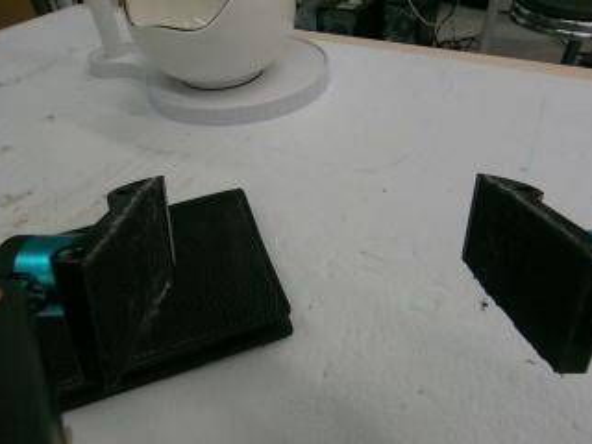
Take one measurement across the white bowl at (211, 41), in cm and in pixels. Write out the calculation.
Actual size: about 11.6 cm
Opposite edges: (137, 44), (285, 44)
Size in the image = 285 - 137 = 148 px
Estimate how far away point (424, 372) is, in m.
0.161
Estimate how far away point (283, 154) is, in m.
0.282
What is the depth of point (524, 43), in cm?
198.6
